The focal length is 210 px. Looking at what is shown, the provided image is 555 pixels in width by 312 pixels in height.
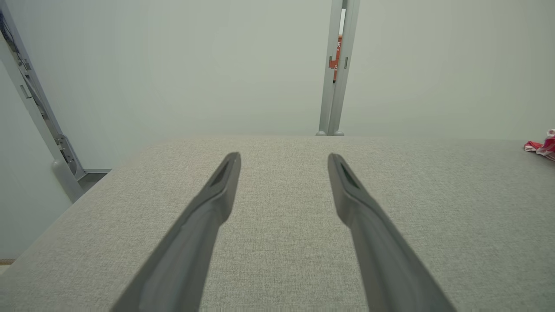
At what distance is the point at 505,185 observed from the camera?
31.1cm

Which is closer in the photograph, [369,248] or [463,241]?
[369,248]

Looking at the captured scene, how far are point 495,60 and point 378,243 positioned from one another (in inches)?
38.96

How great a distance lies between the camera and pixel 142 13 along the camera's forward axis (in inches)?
23.78

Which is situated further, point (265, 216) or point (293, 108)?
point (293, 108)

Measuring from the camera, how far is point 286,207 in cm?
27.2

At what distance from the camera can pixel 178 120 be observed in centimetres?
77.0

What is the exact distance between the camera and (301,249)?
0.222m

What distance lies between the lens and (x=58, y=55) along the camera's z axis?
2.128 feet

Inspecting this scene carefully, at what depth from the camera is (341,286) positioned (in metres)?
0.191

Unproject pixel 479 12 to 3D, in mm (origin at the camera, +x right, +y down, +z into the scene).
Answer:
(618, -415, 613)

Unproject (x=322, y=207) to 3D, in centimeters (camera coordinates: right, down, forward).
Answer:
(5.7, 7.7, 27.1)

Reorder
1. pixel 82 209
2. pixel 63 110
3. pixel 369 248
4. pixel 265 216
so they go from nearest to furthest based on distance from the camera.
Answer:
pixel 369 248 < pixel 265 216 < pixel 82 209 < pixel 63 110

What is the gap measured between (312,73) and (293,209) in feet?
1.793

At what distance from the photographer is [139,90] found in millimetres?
713

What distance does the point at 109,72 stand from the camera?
0.682 metres

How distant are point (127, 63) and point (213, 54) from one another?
0.288 metres

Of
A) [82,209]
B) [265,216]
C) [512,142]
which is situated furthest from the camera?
[512,142]

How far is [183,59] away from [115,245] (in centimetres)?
60.4

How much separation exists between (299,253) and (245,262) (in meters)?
0.056

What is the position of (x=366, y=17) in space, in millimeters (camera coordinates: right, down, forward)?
(262, -390, 621)

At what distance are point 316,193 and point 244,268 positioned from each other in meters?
0.134

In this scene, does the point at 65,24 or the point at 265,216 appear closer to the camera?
the point at 265,216
